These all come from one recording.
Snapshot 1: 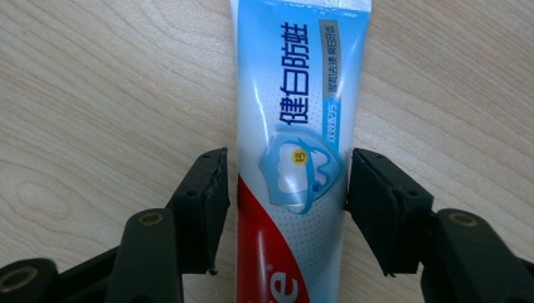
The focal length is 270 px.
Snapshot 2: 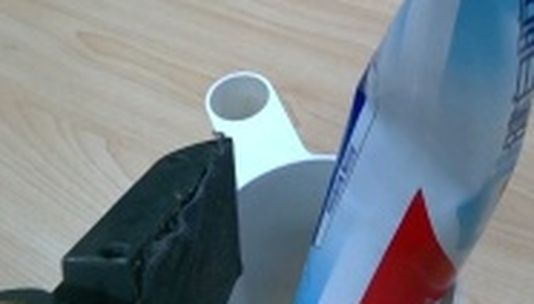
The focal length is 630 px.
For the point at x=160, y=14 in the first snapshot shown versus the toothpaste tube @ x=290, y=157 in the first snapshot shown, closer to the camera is the toothpaste tube @ x=290, y=157 in the first snapshot shown.
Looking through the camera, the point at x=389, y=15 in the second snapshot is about 35 cm away.
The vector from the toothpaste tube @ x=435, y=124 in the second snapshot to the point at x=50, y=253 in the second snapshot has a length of 23 cm.
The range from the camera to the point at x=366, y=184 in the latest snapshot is 14 cm.
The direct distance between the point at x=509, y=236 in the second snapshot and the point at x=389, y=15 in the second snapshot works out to 15 cm.
